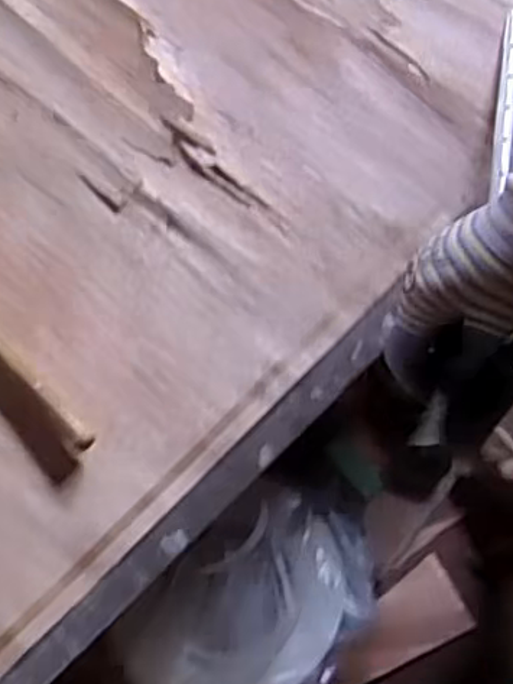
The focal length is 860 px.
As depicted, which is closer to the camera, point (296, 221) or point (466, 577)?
point (296, 221)

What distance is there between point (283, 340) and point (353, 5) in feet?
0.953

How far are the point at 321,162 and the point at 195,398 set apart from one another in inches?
7.94

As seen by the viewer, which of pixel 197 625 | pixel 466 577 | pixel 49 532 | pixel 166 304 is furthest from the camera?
pixel 466 577

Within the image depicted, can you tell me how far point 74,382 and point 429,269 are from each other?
0.848 feet

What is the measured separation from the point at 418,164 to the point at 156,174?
19.6 centimetres

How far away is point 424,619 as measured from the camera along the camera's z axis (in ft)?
4.253

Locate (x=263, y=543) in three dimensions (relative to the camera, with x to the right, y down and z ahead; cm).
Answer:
(0.6, 16.4, 70.2)

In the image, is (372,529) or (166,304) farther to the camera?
(372,529)

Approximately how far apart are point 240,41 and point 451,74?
0.547 feet

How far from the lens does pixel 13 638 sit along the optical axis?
0.533 m

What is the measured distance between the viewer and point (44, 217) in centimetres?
62.9

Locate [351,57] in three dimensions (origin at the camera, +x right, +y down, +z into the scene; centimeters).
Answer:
(7.5, -22.3, 67.9)

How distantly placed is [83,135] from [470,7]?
324mm

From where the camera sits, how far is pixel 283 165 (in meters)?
0.643

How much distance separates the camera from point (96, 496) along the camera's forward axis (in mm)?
566

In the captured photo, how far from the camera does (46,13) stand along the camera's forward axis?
691mm

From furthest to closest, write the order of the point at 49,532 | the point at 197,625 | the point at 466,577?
the point at 466,577
the point at 197,625
the point at 49,532

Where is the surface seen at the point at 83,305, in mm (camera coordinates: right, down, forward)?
(-122, -25, 607)

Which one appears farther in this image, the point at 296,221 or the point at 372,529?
the point at 372,529

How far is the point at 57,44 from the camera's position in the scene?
0.681 m

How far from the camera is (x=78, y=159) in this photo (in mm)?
649

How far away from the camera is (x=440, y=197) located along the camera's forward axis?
0.645m
